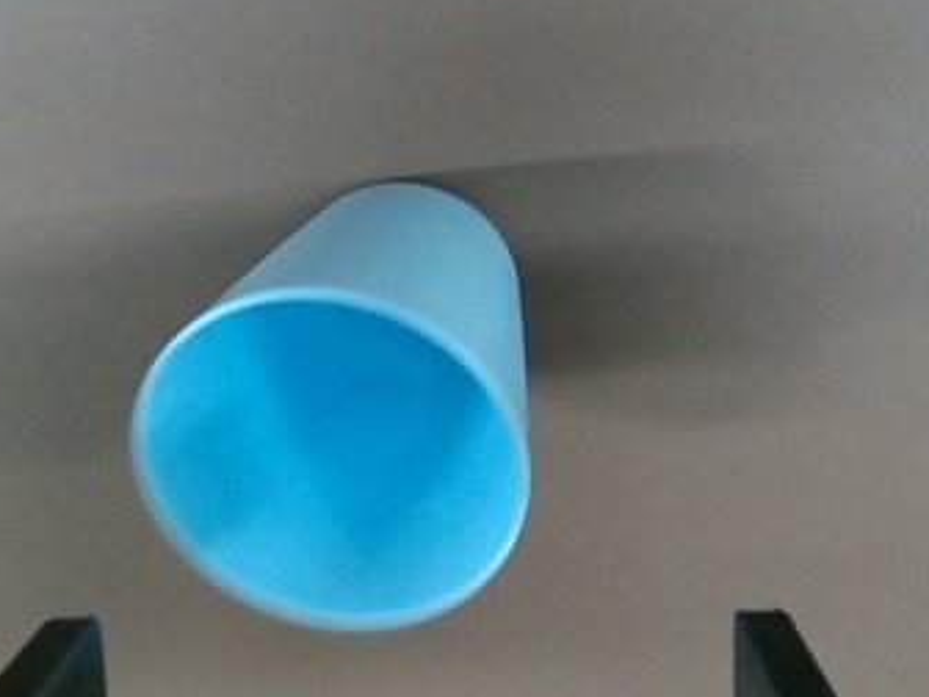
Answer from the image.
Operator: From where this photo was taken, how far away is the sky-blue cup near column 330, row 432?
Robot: 25.2cm
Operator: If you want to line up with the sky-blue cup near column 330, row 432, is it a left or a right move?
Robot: left
